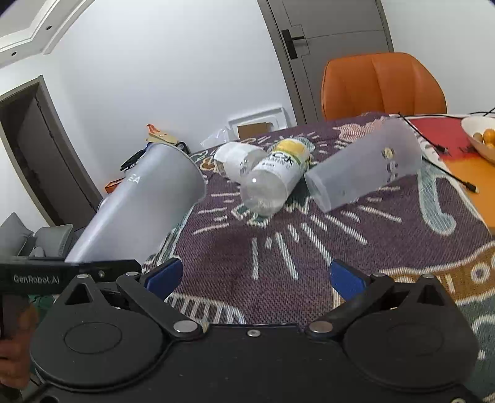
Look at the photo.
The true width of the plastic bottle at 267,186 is 5.7 cm.
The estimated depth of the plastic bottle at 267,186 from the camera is 29.3 cm.
